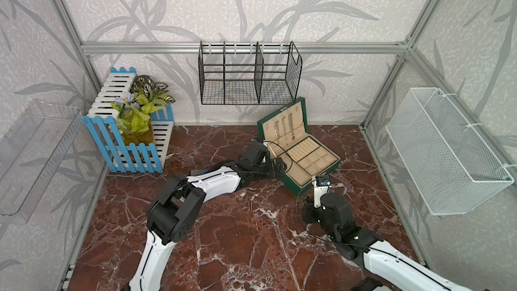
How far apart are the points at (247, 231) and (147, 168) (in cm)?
46.3
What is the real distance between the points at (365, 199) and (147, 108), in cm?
87.4
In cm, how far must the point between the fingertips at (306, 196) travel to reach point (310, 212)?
10.4
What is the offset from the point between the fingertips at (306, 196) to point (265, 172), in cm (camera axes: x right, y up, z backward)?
-12.9, 7.7, -2.2
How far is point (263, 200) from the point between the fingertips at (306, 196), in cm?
18.0
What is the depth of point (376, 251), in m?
0.567
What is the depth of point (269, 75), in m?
1.087
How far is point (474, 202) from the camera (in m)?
0.680
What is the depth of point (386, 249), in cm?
56.4
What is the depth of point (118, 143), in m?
0.932
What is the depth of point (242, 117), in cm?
125.1
